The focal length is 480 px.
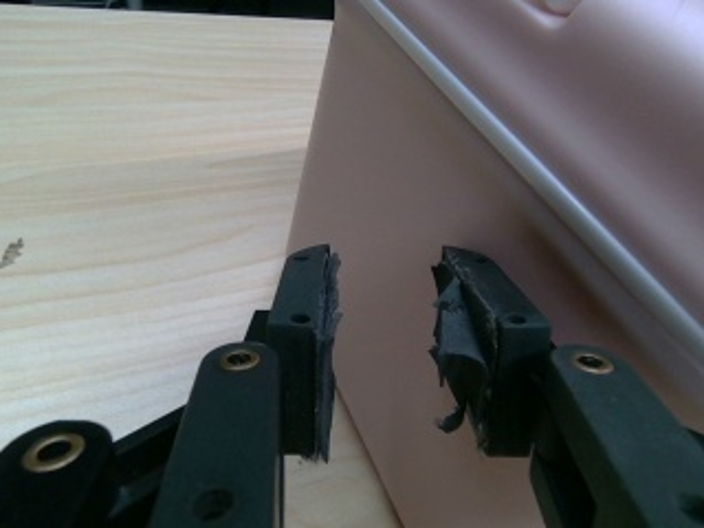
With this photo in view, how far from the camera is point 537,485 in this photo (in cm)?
7.5

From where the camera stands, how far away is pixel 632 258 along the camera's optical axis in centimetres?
7.7

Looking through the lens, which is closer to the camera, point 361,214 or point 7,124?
point 361,214

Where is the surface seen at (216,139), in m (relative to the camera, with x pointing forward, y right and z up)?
(0.268, -0.077, 0.070)

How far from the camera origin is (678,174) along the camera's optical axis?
0.238 ft

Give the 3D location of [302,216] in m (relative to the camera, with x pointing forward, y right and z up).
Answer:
(0.192, -0.020, 0.019)

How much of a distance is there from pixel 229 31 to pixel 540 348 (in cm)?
35.6

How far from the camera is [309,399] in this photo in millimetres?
77

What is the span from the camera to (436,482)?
13.1cm

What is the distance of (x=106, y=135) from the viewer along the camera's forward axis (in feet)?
0.809

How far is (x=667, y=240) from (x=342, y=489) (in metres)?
0.133

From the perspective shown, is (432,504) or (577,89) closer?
(577,89)

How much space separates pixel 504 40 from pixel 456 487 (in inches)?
4.05

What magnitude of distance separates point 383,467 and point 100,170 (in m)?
0.189

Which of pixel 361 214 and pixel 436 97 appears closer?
pixel 436 97

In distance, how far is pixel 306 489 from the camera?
161 mm

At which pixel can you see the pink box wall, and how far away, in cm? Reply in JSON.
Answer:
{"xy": [559, 199], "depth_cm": 8.3}

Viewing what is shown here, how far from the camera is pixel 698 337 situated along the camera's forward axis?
71mm
